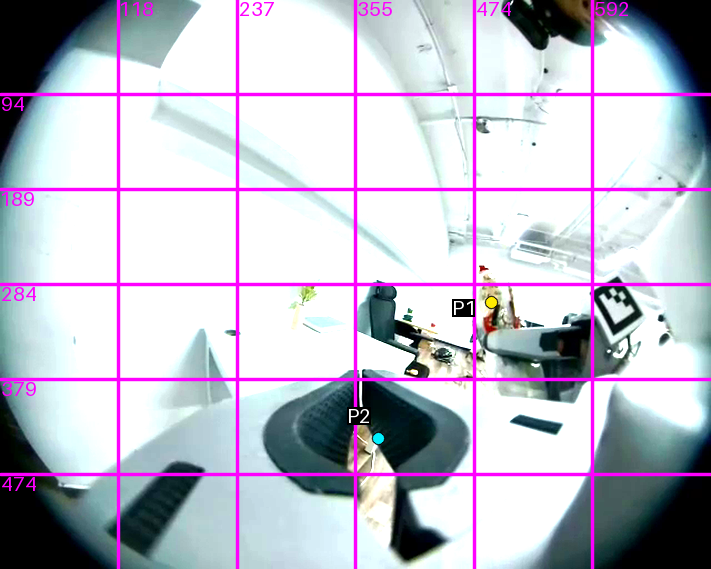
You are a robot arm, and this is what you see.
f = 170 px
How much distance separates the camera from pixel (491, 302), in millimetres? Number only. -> 195
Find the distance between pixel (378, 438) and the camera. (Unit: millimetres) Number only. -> 82
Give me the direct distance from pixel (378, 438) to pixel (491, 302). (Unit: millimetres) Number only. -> 218
